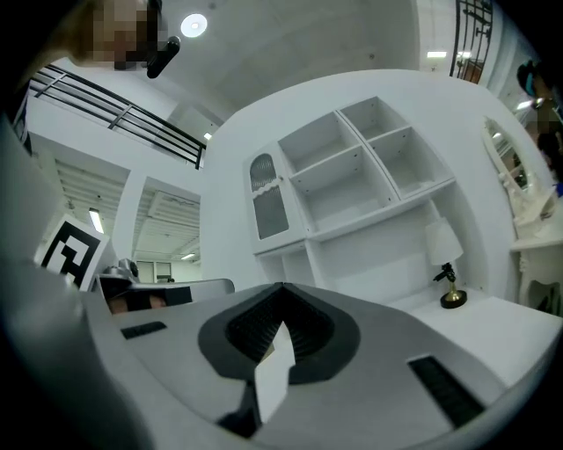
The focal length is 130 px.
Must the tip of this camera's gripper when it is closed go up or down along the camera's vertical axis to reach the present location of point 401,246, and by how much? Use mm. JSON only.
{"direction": "down", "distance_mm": 67}

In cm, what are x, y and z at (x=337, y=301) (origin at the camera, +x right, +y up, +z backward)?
(3.6, -5.2, -7.7)

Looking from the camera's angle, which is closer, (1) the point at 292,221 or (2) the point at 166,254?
(1) the point at 292,221

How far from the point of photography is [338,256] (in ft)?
2.249

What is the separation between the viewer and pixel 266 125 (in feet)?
4.093

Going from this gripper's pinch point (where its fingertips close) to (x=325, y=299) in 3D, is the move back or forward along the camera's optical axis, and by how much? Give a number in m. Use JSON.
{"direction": "back", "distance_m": 0.025}

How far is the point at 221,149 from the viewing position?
169.4 cm

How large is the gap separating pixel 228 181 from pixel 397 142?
1.484 meters

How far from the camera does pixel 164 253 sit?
4159 millimetres

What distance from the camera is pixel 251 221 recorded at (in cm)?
70.0

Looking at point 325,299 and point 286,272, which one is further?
point 286,272

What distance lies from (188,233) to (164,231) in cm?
65.3

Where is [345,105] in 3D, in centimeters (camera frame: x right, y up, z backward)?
(34.8, 65.5, -55.9)

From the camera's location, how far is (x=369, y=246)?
0.616 meters

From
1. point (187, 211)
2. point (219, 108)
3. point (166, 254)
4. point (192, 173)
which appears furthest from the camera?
point (166, 254)

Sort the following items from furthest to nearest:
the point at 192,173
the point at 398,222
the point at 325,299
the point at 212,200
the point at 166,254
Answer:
the point at 166,254 > the point at 192,173 > the point at 212,200 > the point at 398,222 > the point at 325,299

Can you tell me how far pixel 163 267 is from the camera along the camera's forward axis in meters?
4.652

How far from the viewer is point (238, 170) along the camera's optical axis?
131.6cm

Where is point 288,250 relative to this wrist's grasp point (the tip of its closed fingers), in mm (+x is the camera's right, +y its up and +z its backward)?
(36, -80, -534)

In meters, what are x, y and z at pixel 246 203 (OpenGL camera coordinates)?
(-0.208, 0.111, -0.745)

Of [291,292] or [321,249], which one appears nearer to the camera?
[291,292]

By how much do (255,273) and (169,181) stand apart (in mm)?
1585

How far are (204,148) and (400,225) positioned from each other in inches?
122.27

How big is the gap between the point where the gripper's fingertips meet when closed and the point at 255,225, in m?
0.591

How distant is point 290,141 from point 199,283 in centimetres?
87.5

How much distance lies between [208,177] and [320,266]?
1.881 m

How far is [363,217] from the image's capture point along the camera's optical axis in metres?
0.442
